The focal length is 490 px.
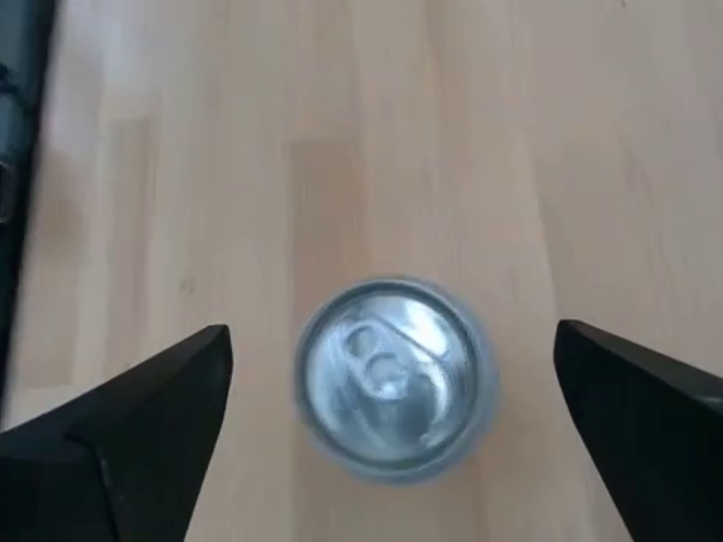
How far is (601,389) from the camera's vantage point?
0.294 ft

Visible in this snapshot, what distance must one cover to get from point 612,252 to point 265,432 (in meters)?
0.204

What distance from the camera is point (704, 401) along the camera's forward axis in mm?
69

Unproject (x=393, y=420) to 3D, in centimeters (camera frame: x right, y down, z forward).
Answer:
(0.9, 4.3, 14.0)

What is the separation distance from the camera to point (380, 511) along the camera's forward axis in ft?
0.789

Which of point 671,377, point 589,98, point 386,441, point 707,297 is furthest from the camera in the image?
point 589,98

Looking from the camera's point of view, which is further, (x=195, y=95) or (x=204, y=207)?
(x=195, y=95)

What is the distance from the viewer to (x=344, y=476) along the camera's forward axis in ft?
0.813

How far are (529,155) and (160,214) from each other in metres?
0.226

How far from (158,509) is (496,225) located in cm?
22.8

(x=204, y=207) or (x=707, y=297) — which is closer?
(x=707, y=297)

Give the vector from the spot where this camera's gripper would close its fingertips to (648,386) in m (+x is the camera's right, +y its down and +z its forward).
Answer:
(0.038, -0.001, -0.032)

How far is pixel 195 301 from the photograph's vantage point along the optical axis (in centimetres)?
28.9

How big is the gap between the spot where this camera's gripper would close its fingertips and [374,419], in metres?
0.040

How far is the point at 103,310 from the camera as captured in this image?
0.299 meters

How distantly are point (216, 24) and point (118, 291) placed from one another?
0.198m

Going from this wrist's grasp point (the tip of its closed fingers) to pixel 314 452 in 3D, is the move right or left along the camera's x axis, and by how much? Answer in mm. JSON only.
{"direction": "left", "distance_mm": 32}

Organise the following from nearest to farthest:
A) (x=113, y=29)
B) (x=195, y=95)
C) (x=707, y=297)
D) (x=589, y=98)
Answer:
(x=707, y=297) → (x=589, y=98) → (x=195, y=95) → (x=113, y=29)

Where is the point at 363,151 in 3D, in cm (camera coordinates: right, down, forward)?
(0.1, -7.2, 29.4)

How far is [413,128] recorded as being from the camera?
0.292 meters

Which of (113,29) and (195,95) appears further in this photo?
(113,29)

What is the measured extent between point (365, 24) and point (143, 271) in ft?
0.699

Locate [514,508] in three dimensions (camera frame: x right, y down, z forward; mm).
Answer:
(72, 111, 231)

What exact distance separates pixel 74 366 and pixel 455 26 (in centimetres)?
31.6

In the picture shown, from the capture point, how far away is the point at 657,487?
3.03 inches

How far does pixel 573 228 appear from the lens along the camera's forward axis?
26.0 centimetres

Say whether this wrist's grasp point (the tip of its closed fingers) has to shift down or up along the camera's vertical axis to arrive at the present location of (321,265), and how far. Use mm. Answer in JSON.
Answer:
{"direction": "up", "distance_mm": 22}
